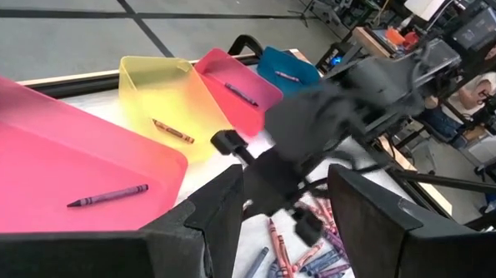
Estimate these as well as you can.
Put a dot at the midpoint of the blue-grey crayon at (259, 260) and the purple crayon at (87, 201): is the blue-grey crayon at (259, 260) to the dot's right or left?
right

When passing the blue-grey crayon at (259, 260) over to the purple crayon at (87, 201), does the object travel leftward in the photo?
yes

